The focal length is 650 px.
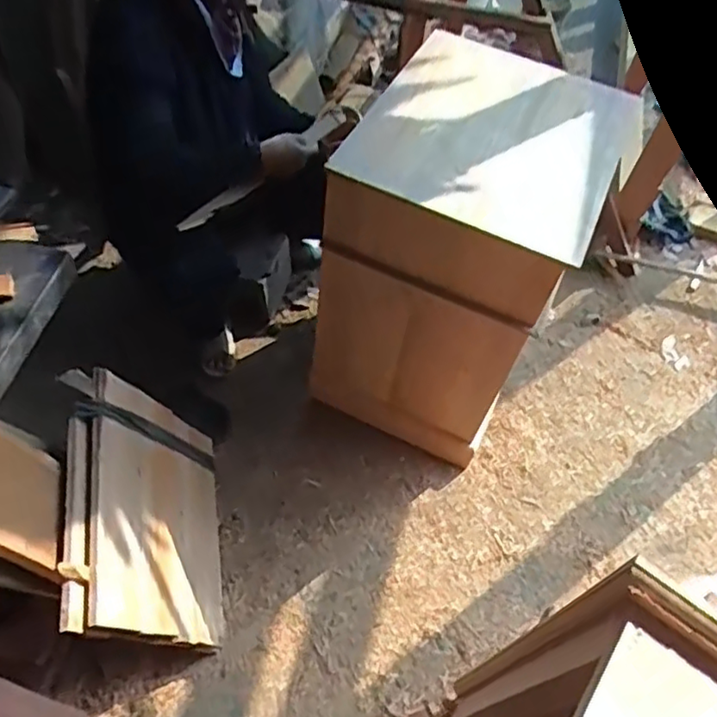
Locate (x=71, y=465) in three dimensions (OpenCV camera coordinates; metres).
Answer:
(-0.499, 0.186, 1.121)

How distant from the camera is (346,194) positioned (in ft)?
3.508

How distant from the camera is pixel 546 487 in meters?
1.551

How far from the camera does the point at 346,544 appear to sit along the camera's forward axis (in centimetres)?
145.8

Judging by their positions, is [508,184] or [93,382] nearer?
[508,184]

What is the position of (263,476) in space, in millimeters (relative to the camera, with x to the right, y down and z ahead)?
(-233, 288, 1578)

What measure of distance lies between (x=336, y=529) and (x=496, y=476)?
40.7cm

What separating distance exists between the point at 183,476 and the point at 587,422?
39.97 inches

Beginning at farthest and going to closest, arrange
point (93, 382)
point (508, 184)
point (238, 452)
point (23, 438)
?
1. point (238, 452)
2. point (93, 382)
3. point (23, 438)
4. point (508, 184)

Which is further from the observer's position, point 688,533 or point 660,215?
point 660,215

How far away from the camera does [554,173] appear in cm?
104.9

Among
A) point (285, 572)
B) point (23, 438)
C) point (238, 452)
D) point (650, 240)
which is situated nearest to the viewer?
point (23, 438)

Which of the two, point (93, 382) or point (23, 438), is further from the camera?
point (93, 382)

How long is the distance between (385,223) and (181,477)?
2.329ft

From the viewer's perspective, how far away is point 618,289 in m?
1.957

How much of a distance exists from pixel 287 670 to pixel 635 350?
1.254m

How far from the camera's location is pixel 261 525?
58.66 inches

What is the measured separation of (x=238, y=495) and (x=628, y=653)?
1.246 meters

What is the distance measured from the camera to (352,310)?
1.391m

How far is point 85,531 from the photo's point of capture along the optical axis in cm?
108.8

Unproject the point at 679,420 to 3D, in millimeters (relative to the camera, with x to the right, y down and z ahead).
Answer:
(861, 165, 1730)

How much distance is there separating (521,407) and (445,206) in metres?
0.824

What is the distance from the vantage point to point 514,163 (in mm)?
1067
